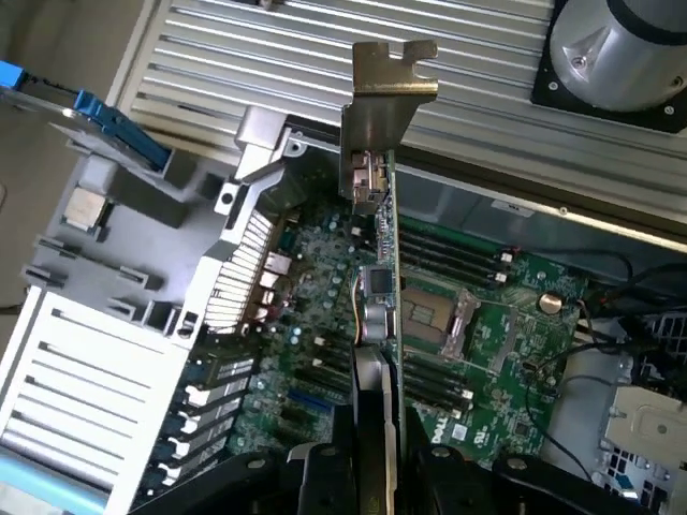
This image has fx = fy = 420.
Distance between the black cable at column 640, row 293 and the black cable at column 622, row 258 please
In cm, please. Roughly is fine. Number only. 9
